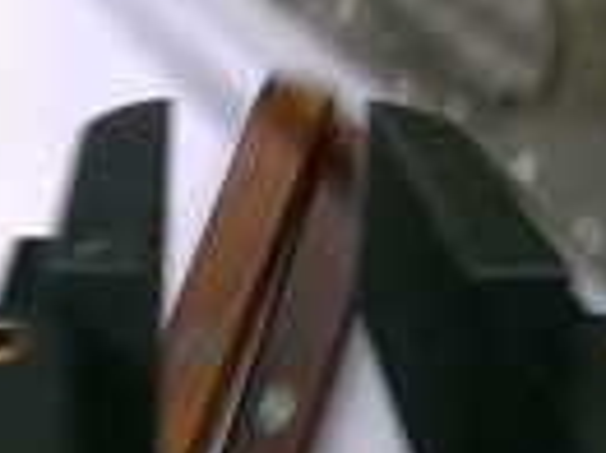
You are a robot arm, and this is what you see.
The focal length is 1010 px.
Question: How far is the spot at (113, 242) from where the picture was taken, in inches? Return JSON.
Answer: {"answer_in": 3.0}

Question: How far is the spot at (191, 99) from where the picture was taken, in inches? Return JSON.
Answer: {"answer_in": 8.5}

Question: How far is the spot at (418, 34) from where the picture was taken, in inches? Return JSON.
Answer: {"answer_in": 7.4}

Question: How far is the spot at (11, 140) from where the picture was taken, in inches? Return JSON.
Answer: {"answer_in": 8.4}

Question: How far is the spot at (178, 330) from where the picture was taken, in inches? Return JSON.
Answer: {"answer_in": 7.1}

Question: How far is the spot at (525, 404) from where the picture was taken, in inches? Return JSON.
Answer: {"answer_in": 3.1}

Question: Need depth of the spot at (85, 90) from the camera. Answer in inches. Return JSON.
Answer: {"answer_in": 8.6}

